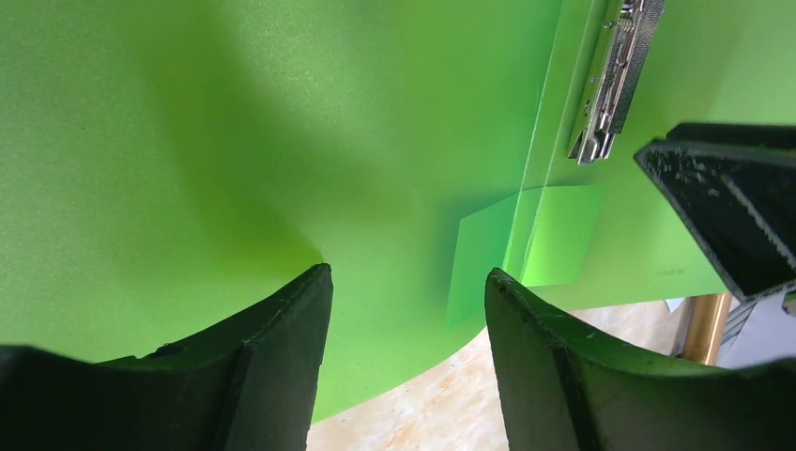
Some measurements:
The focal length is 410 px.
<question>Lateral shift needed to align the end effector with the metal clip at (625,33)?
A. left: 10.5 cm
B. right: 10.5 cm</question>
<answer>B</answer>
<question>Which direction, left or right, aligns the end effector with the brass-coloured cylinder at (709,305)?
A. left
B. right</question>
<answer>B</answer>
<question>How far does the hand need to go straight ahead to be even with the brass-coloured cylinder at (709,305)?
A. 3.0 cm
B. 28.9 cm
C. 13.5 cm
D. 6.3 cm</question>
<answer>C</answer>
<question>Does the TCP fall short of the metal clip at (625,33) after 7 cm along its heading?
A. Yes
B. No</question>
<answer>A</answer>
